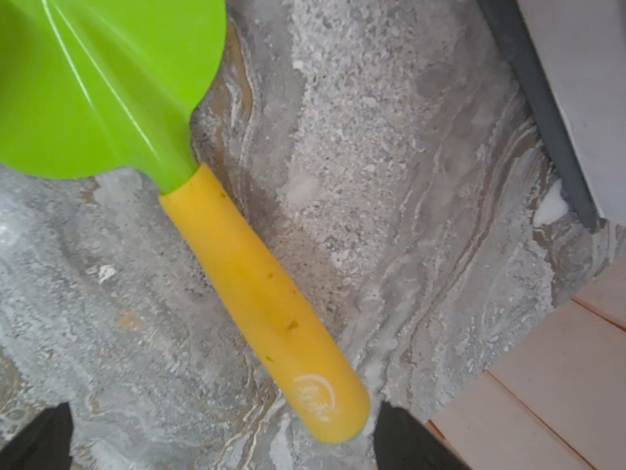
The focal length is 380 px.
In this image, the depth of the green shovel at [59, 26] is roughly 0.077 m.
Of pixel [515, 3] and pixel [587, 306], the one farther from the camera is pixel [587, 306].
Looking at the yellow handle at [263, 301] and pixel [224, 416], the one further back is pixel [224, 416].
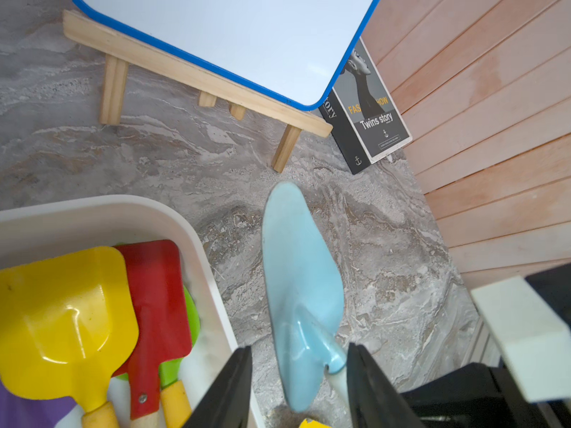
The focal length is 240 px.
In this image, the depth of pixel [522, 85] is roughly 0.402 m.
Of pixel [104, 91] and the white storage box at [111, 207], the one farther from the camera is pixel [104, 91].
Looking at pixel [559, 332] and pixel [184, 200], the one further back is pixel [184, 200].
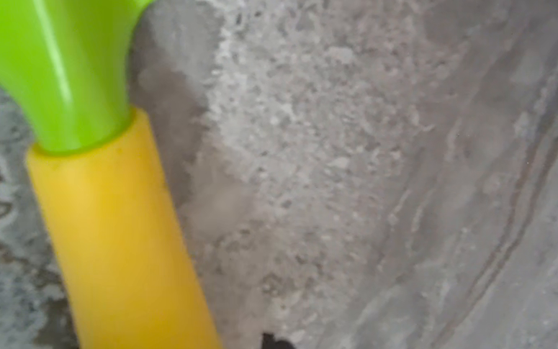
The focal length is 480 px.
In this image, the depth of the yellow handle at [123, 262] is roughly 0.065 m.
Of pixel [132, 314] and pixel [317, 216], the one farther from the camera is pixel [317, 216].
Looking at pixel [241, 346] and pixel [57, 316], the one further back is pixel [241, 346].
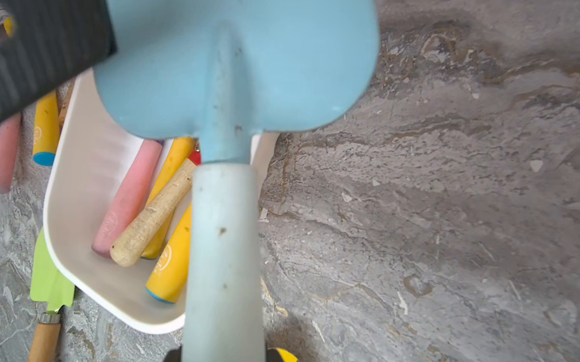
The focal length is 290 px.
In this image, the depth of the white storage box at [95, 159] is roughly 0.218 m.
Of pixel [305, 88] and pixel [114, 206], the one farther from the camera is pixel [114, 206].
Looking at pixel [382, 206] and pixel [254, 357], the one further back is pixel [382, 206].
